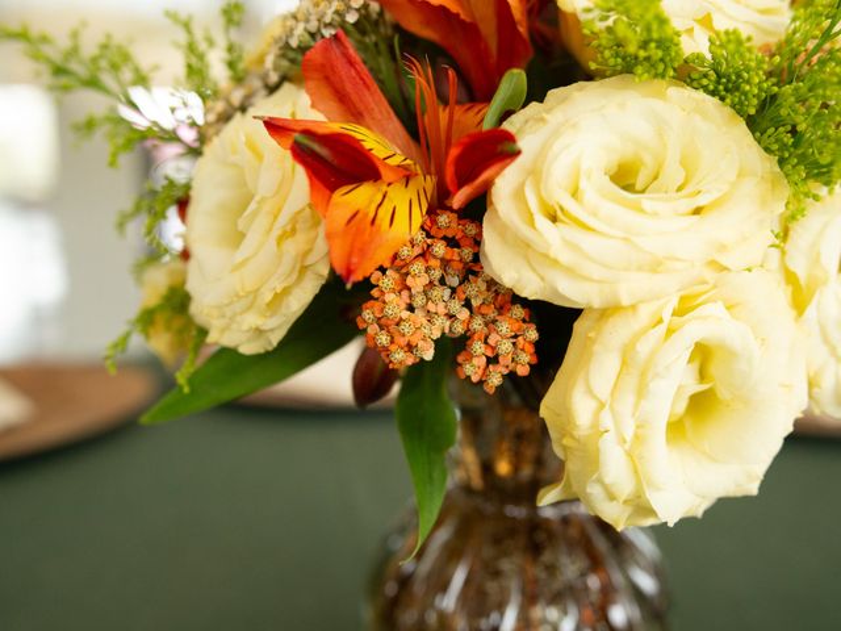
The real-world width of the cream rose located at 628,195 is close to 6.3 cm.
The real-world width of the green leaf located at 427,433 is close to 1.3 cm.
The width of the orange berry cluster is 3.8 cm.
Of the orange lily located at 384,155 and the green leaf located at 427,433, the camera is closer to the orange lily.
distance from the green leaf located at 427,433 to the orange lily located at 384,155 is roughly 8.4 cm
